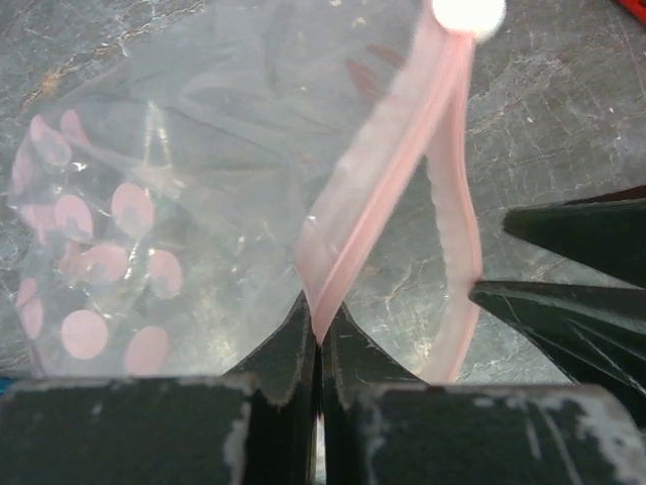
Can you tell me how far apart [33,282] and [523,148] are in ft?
1.310

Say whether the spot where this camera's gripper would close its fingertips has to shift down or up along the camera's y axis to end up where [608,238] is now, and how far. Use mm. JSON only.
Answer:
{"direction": "up", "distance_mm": 21}

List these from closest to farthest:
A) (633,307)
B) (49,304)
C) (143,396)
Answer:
(143,396)
(633,307)
(49,304)

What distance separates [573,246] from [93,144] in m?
0.328

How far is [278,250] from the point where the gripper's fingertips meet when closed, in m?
0.194

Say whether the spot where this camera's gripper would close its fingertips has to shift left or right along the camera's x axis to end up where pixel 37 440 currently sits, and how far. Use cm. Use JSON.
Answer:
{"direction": "left", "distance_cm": 2.0}

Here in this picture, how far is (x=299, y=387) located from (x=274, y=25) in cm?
33.5

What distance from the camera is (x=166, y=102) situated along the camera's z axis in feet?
1.105

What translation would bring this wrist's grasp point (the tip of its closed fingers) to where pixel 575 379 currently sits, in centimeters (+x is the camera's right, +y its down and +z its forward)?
(10.2, 3.6, 2.3)

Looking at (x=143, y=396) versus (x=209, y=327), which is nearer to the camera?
(x=143, y=396)

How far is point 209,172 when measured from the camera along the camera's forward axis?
0.338 m

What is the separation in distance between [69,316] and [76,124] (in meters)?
0.146

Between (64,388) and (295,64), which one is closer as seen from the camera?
(64,388)

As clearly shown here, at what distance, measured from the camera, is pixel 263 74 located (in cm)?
34.2

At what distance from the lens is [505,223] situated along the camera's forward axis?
0.213 metres

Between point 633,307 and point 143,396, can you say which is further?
point 633,307

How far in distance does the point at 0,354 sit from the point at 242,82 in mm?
277

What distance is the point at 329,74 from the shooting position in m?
0.346

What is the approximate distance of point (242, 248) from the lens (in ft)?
1.113

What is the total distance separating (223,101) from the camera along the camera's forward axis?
340 millimetres

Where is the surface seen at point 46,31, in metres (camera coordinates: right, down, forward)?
(-0.211, -0.161, 0.332)

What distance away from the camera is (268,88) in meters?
0.342

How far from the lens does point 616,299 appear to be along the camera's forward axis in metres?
0.145

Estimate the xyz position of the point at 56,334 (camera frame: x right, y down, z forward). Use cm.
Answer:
(-20.2, 7.0, 32.9)

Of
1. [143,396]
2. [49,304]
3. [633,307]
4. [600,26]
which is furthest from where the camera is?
[600,26]

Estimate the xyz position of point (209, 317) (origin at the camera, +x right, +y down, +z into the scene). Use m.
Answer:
(-0.088, 0.058, 0.337)
